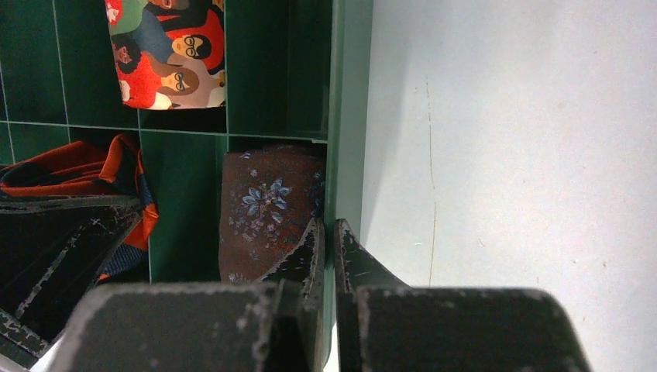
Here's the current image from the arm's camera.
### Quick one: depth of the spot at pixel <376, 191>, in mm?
Maybe 217 millimeters.

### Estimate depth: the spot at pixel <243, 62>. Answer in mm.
172 millimeters from the camera.

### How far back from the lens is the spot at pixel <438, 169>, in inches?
Looks like 7.9 inches.

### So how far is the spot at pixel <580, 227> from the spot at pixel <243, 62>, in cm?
My estimate is 20.2 centimeters.

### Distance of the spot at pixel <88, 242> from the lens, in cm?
About 15.8 centimeters.

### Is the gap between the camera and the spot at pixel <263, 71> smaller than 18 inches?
Yes.

